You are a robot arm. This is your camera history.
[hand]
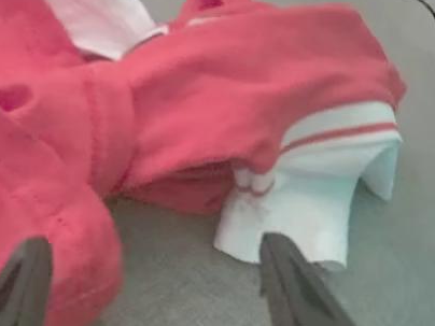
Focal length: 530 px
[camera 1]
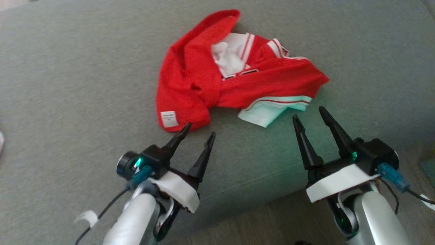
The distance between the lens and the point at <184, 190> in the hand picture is 9 inches.
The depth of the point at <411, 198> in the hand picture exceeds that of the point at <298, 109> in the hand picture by 4 inches.
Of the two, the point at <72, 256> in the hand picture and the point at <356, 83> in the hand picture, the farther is the point at <356, 83> in the hand picture.
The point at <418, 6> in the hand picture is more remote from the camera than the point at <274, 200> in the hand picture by 26 inches.
